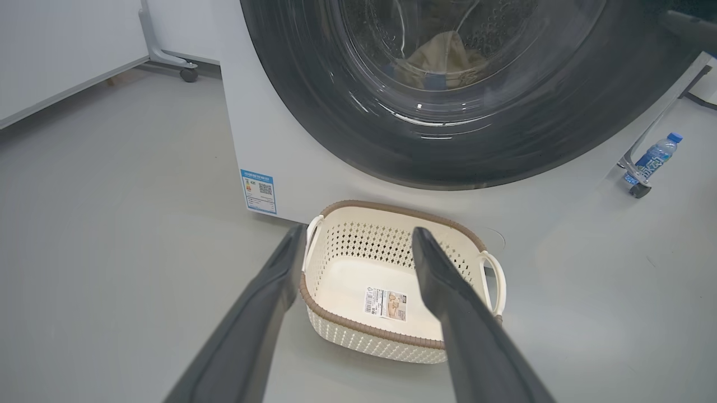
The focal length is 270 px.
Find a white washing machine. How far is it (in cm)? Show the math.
Pixel: (459, 109)
Edges: (232, 133), (642, 133)
Span in the image = 642 − 232 = 410 px
Physical span ≈ 58.7 cm
Depth = focal length × physical span ÷ span in the image = 270 × 58.7 ÷ 410 = 38.7 cm
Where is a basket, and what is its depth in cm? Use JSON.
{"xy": [369, 314], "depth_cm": 48.3}
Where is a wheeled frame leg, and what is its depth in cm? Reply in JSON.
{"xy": [158, 56], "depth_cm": 95.6}
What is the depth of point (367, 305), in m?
0.495
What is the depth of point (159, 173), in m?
0.664
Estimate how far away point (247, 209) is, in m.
0.622
